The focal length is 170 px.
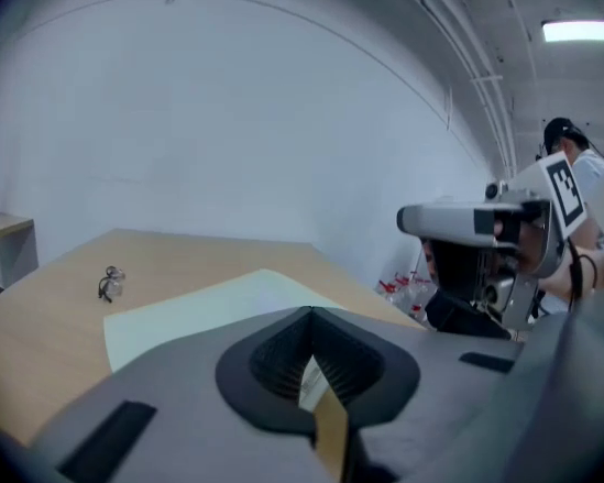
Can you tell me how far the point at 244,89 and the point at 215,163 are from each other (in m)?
0.383

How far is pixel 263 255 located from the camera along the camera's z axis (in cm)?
65.2

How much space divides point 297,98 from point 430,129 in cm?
133.2

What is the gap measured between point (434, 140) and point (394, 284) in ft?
4.623

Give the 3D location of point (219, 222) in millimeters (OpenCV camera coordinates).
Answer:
(-390, -84, 745)

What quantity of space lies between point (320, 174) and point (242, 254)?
0.582m

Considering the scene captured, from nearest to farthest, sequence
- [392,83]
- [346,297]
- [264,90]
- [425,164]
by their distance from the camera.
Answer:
[346,297] < [264,90] < [392,83] < [425,164]

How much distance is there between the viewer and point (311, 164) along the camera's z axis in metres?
0.824

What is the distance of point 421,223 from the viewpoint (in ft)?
0.364

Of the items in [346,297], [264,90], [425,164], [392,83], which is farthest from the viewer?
[425,164]

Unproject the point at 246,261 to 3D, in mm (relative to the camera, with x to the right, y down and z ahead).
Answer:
(-192, 71, 573)

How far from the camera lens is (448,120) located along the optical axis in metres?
1.171

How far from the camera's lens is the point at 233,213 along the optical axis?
75.9cm

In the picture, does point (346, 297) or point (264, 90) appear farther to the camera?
point (264, 90)

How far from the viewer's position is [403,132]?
98.7cm

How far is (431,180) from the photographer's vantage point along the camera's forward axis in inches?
50.37

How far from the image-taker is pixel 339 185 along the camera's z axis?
922 mm

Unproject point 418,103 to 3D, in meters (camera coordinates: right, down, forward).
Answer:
(1.000, -1.175, 0.962)

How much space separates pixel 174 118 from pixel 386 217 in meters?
1.406

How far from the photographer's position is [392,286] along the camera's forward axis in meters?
1.123

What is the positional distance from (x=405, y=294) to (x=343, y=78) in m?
1.619

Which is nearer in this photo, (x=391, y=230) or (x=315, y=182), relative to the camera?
(x=315, y=182)

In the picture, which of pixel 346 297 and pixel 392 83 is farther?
pixel 392 83
